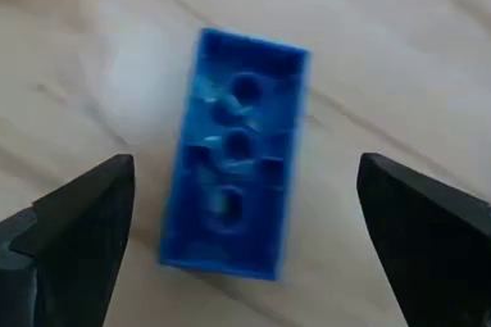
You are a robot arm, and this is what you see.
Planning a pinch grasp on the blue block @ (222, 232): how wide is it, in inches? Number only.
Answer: 1.3
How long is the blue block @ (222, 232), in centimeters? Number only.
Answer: 6.6
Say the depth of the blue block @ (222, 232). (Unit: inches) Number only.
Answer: 4.6
